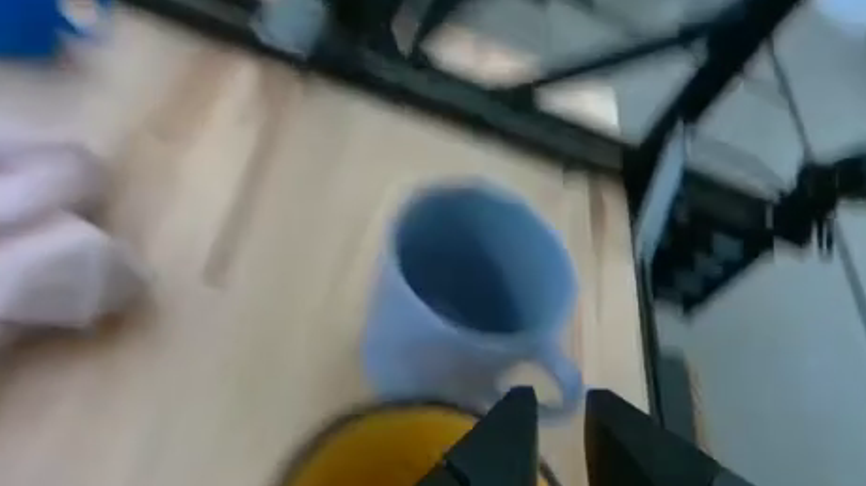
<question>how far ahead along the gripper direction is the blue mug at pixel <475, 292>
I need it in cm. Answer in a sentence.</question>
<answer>In the gripper's forward direction, the gap from the tips to the blue mug at pixel <475, 292> measures 21.8 cm.</answer>
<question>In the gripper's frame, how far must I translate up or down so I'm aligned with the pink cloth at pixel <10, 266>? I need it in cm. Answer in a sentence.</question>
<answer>The up/down offset of the pink cloth at pixel <10, 266> from the tool axis, in the gripper's own frame, is 4.8 cm down.</answer>
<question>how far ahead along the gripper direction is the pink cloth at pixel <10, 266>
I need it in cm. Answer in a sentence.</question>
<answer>In the gripper's forward direction, the gap from the tips to the pink cloth at pixel <10, 266> measures 26.3 cm.</answer>
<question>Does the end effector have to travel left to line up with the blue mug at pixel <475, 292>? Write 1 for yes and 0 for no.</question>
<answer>1</answer>
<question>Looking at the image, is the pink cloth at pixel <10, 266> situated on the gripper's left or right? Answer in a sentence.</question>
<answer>Relative to the end effector, the pink cloth at pixel <10, 266> falls on the left.</answer>
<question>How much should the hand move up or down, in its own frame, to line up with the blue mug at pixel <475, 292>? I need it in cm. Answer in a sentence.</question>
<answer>The up/down offset of the blue mug at pixel <475, 292> from the tool axis, in the gripper's own frame, is 5.0 cm down.</answer>
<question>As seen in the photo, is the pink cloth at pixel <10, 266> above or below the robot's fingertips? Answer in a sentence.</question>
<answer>In the photo, the pink cloth at pixel <10, 266> is above the robot's fingertips.</answer>
